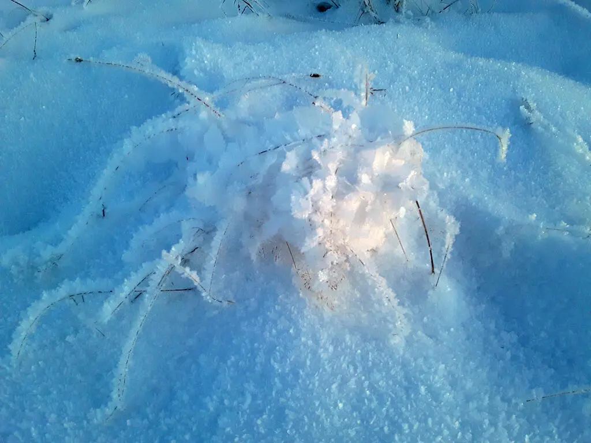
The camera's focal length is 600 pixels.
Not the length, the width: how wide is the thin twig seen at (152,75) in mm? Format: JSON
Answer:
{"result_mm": 5}
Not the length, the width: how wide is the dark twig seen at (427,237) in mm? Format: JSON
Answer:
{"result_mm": 2}
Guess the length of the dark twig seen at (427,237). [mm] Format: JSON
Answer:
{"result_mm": 68}
